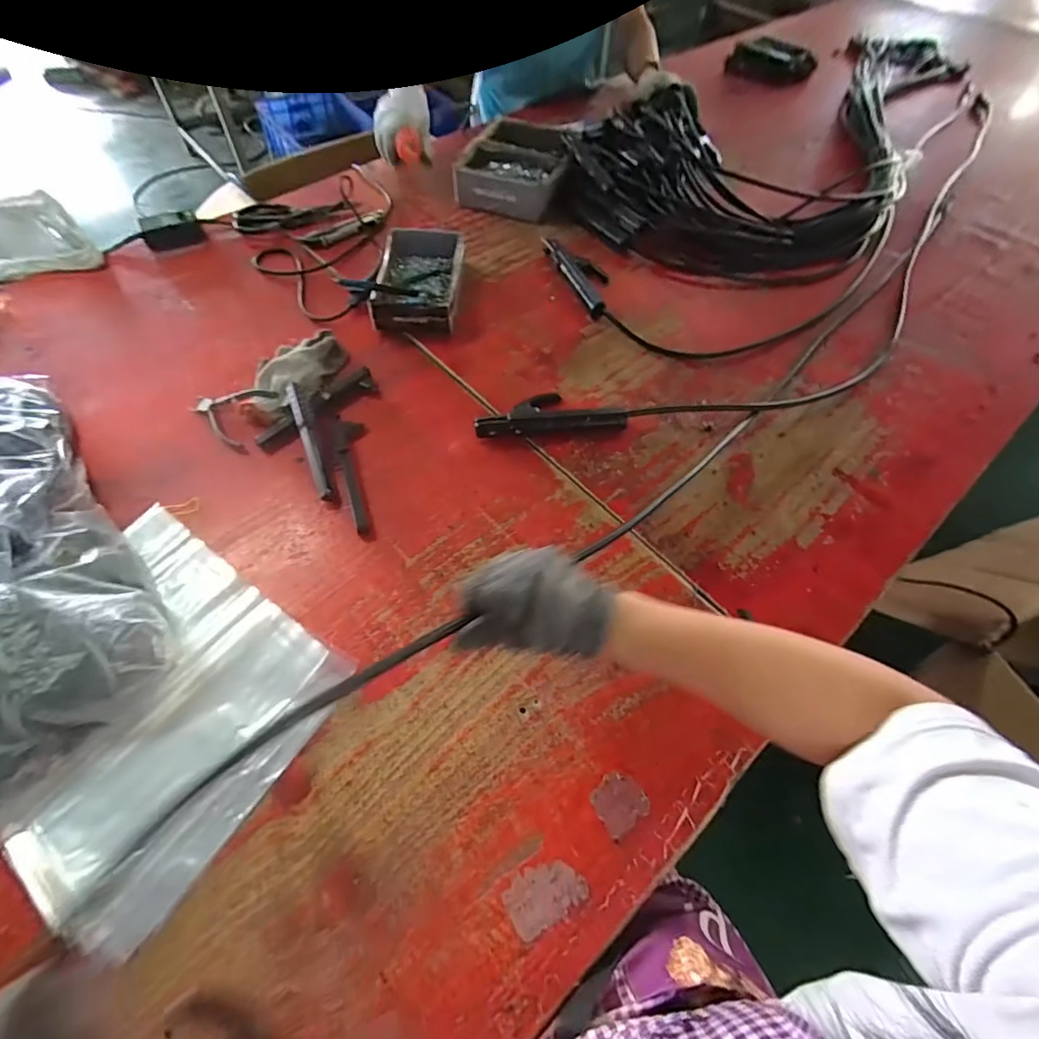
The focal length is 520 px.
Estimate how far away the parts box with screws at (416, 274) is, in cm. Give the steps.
Edge pixels: (414, 228), (414, 332)
Physical size ≈ 16.6 cm
Apparent size = 332 - 228 = 104 px
Depth = focal length * physical size / apparent size = 520 * 16.6 / 104 = 83.0 cm
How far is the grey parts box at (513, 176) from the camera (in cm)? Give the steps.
Edge pixels: (453, 168), (568, 168)
Physical size ≈ 22.3 cm
Apparent size = 568 - 453 = 115 px
Depth = focal length * physical size / apparent size = 520 * 22.3 / 115 = 100.8 cm
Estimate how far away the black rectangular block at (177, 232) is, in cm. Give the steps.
Edge pixels: (140, 237), (201, 225)
Physical size ≈ 10.9 cm
Apparent size = sqrt((201 - 140)^2 + (237 - 225)^2) = 62 px
Depth = focal length * physical size / apparent size = 520 * 10.9 / 62 = 91.4 cm
